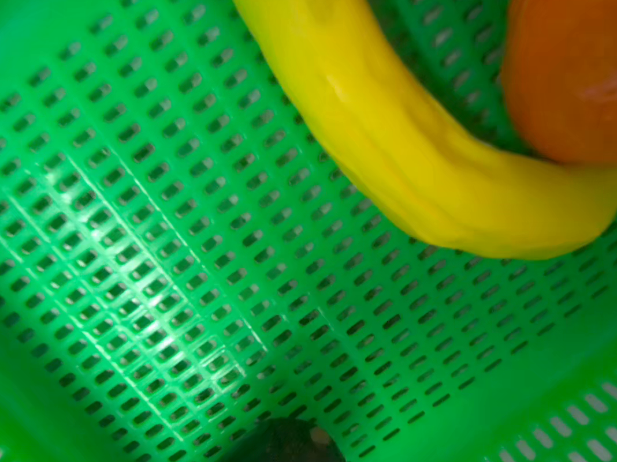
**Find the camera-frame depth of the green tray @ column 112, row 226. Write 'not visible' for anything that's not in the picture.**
Roughly 0.127 meters from the viewpoint.

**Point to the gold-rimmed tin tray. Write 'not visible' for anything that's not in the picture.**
not visible

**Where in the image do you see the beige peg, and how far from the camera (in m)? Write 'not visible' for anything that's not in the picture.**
not visible

